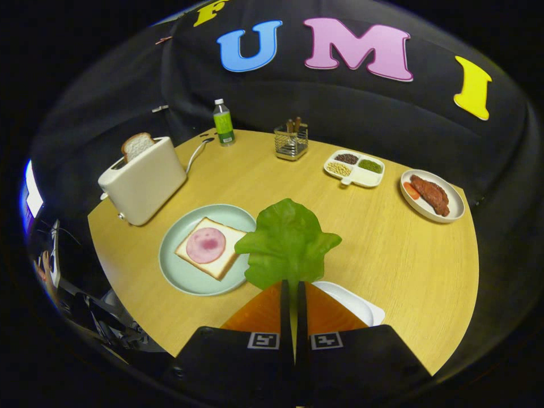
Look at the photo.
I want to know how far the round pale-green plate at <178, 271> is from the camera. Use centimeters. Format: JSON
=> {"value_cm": 28}
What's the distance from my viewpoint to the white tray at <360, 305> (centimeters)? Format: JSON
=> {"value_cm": 20}
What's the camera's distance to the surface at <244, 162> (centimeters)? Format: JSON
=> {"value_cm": 57}
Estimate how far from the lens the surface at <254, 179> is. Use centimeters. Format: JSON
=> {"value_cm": 50}
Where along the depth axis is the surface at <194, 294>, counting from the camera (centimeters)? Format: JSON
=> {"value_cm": 24}
